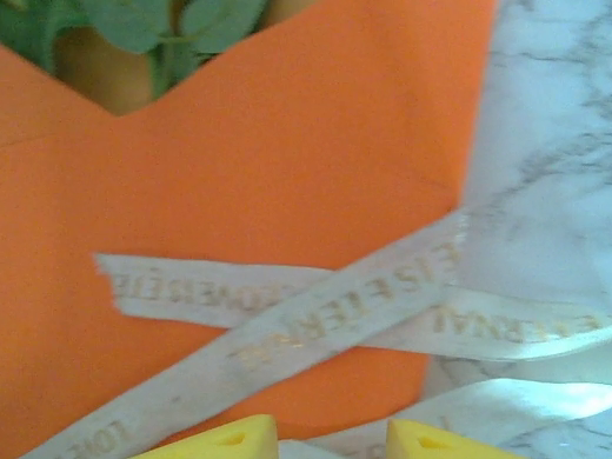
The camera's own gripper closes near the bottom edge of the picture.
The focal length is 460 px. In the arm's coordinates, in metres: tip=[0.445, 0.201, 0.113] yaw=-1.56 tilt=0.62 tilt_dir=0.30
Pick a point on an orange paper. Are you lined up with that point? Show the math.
Orange paper: pixel (318, 144)
Going straight down, the gripper lands at: (375, 396)
Gap right in the picture ≈ -0.019 m
Gap up in the picture ≈ 0.091 m
Picture right, in the arm's axes = (cos(yaw), sin(yaw)) = (cos(-1.56), sin(-1.56)) = (0.011, -1.000)
Picture up, in the arm's axes = (-sin(yaw), cos(yaw)) = (1.000, 0.011)
Move = gap right × picture right + gap up × picture up = -0.019 × (0.011, -1.000) + 0.091 × (1.000, 0.011) = (0.091, 0.020) m
New position = tip + move = (0.445, 0.201) + (0.091, 0.020) = (0.536, 0.221) m
Length of the move = √(0.091² + 0.020²) = 0.093 m
Lined up (within 0.02 m)? 0.093 ≥ 0.02, so no
